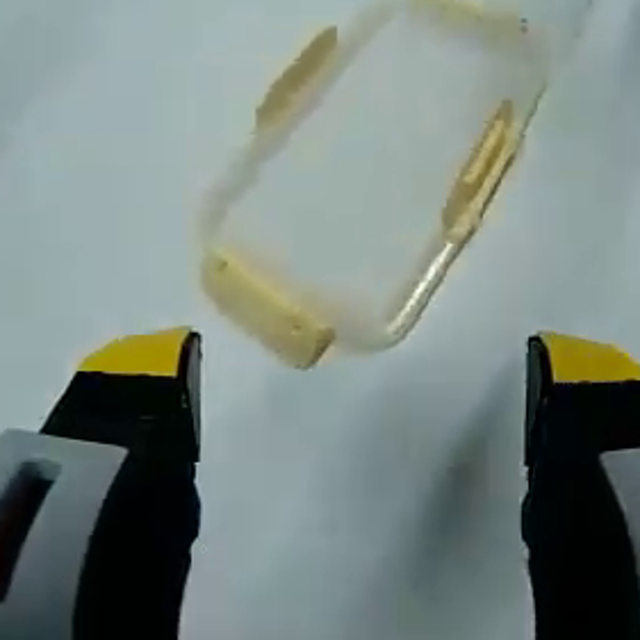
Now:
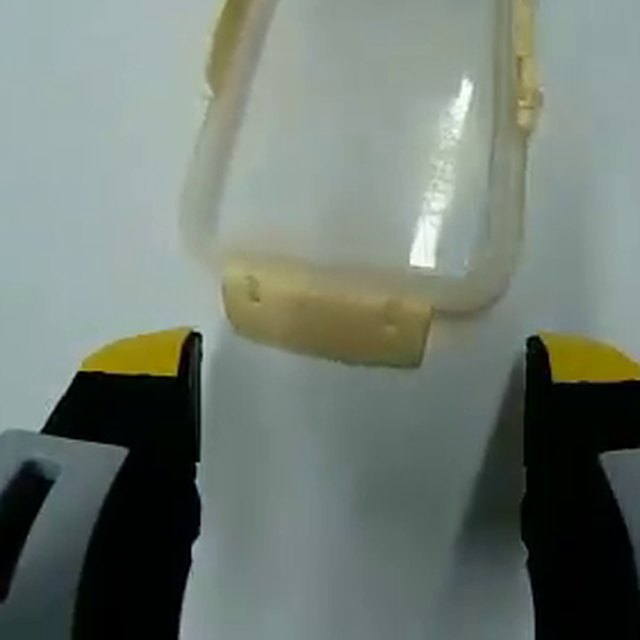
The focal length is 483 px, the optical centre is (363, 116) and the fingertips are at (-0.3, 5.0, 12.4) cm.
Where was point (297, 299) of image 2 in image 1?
[245, 282]
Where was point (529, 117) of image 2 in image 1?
[464, 229]
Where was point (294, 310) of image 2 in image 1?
[241, 293]
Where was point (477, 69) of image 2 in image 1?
[444, 182]
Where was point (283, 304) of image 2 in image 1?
[236, 282]
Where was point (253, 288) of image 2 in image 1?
[222, 265]
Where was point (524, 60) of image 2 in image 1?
[477, 187]
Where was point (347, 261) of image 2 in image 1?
[295, 278]
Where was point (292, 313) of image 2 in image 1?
[239, 294]
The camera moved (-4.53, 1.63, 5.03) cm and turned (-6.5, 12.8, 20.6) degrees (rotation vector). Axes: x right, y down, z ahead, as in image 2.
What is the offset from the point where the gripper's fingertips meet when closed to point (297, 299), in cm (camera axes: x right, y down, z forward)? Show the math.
Same point in image 1: (245, 282)
Lens distortion: significant, but it mostly cancels in the depth
With the camera's turn undone = (245, 282) rotated by (6.5, -12.8, -20.6) degrees = (192, 284)
Disparity in x = 192 - 297 = -105 px
Pixels from centre = 192 - 363 = -171 px
Depth = (focal length * move right - pixels from centre * move ahead) / disparity = (483 * (-4.53) - (-171) * 5.03) / (-105) = (-2187.99 - (-860.13)) / (-105) = -1327.86 / (-105) = 12.6 cm
Right of the camera ≈ -1.9 cm
Down from the camera ≈ 5.1 cm
Offset = (right, down, depth) - fingertips = (-1.9, 5.1, 12.6) - (-0.3, 5.0, 12.4) = (-1.6, 0.1, 0.2) cm
Would the fingertips close on that exact spot? yes
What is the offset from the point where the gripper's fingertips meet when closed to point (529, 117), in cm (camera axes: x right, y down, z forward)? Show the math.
Same point in image 1: (464, 229)
Lens distortion: small
With the camera's turn undone = (464, 229) rotated by (6.5, -12.8, -20.6) degrees = (378, 149)
Disparity in x = 378 - 529 = -151 px
Pixels from centre = 378 - 363 = 15 px
Depth = (focal length * move right - pixels from centre * move ahead) / disparity = (483 * (-4.53) - 15 * 5.03) / (-151) = (-2187.99 - 75.45) / (-151) = -2263.44 / (-151) = 15.0 cm
Right of the camera ≈ 5.4 cm
Down from the camera ≈ 0.0 cm
Offset = (right, down, depth) - fingertips = (5.4, 0.0, 15.0) - (-0.3, 5.0, 12.4) = (5.7, -5.0, 2.6) cm
Would the fingertips close on that exact spot? no
